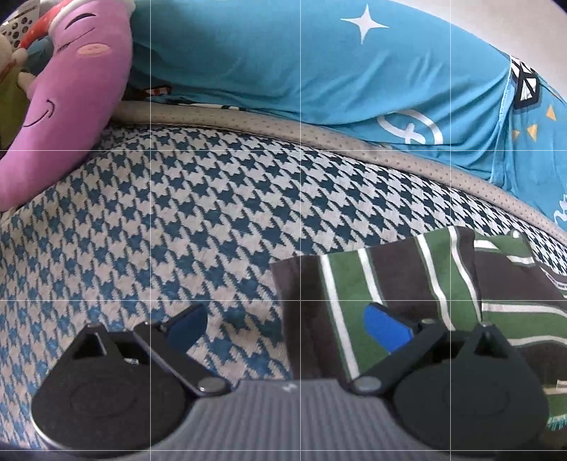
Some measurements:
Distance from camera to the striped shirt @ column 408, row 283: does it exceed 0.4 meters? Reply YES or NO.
NO
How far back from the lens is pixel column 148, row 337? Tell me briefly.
Roughly 0.079 meters.
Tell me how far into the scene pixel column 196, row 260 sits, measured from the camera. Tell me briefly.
The camera is 0.179 meters from pixel column 196, row 260.
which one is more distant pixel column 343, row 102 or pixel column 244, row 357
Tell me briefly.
Pixel column 343, row 102, by depth.
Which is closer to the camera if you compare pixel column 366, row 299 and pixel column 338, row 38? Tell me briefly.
That's pixel column 366, row 299.
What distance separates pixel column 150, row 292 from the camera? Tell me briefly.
Maybe 0.163 meters.
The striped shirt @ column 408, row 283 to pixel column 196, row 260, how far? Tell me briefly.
I'd say 0.153 meters.
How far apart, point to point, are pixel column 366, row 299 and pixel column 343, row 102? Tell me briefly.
0.206 meters or so.
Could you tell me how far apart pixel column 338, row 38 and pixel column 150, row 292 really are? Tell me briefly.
Looks like 0.292 meters.
